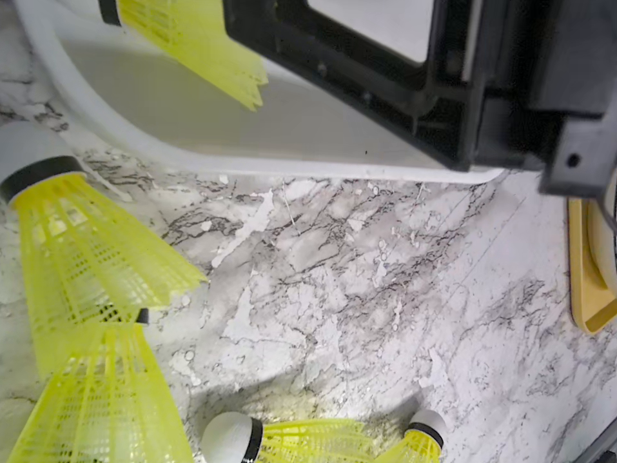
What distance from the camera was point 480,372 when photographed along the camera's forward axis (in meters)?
0.346

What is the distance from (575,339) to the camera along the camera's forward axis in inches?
17.66

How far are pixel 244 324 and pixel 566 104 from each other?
0.175m

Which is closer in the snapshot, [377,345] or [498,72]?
[498,72]

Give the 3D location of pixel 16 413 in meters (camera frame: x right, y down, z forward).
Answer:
(-0.111, 0.066, 0.168)

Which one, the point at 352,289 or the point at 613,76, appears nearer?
the point at 613,76

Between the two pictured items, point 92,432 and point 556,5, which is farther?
point 92,432

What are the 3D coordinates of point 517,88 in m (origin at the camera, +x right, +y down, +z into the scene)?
(0.046, -0.029, 0.094)

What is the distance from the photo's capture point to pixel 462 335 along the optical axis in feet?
1.088

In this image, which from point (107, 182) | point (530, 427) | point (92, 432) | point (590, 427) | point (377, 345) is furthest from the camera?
point (590, 427)

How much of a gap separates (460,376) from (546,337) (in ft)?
0.456

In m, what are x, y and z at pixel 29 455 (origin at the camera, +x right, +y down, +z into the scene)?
(-0.093, 0.071, 0.145)

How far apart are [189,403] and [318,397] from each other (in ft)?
0.260

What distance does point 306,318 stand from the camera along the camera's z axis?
245 millimetres

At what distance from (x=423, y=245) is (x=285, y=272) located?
11.5 centimetres

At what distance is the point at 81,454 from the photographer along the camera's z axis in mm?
151

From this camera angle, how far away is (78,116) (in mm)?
179

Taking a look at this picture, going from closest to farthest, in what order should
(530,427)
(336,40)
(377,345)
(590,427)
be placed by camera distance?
(336,40) → (377,345) → (530,427) → (590,427)

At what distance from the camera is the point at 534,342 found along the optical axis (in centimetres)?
39.8

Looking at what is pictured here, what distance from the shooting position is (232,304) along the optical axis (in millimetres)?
219

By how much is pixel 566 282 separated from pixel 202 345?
1.274ft

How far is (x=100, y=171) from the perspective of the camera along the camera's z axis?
0.184m

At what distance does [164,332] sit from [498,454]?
0.325 m
